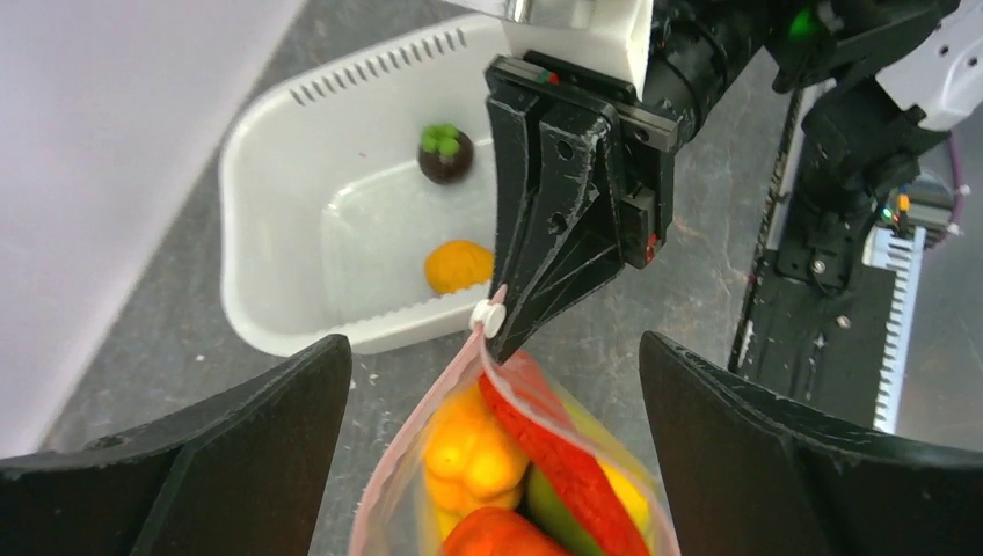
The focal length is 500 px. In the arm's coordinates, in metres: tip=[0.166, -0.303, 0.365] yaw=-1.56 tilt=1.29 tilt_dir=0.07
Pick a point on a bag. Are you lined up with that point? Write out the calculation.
Bag: at (503, 474)
Where the gripper would land if lowered straight down: (582, 443)
Error right in the picture ≈ -0.027 m
Error up in the picture ≈ -0.032 m
Picture right, in the arm's axes = (cos(yaw), sin(yaw)) = (cos(-1.56), sin(-1.56)) = (0.011, -1.000)
Picture up, in the arm's axes = (-sin(yaw), cos(yaw)) = (1.000, 0.011)
Move = error right · picture right + error up · picture up = -0.027 · (0.011, -1.000) + (-0.032) · (1.000, 0.011) = (-0.032, 0.027) m
New position = tip + move = (0.166, -0.303) + (-0.032, 0.027) = (0.134, -0.276) m
Distance to move = √((-0.032)² + 0.027²) = 0.042 m
Lined up (within 0.02 m)? 0.042 ≥ 0.02, so no
